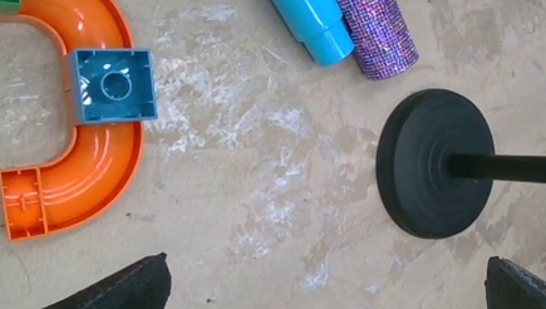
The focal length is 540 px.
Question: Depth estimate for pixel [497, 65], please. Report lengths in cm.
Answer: 42.2 cm

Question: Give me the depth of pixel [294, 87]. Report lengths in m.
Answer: 0.334 m

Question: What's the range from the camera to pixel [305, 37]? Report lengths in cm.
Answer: 31.7 cm

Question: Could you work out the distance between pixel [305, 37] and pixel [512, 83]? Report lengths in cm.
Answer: 21.5 cm

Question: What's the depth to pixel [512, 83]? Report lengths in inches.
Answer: 17.0 in

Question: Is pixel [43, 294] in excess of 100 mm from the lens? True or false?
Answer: true

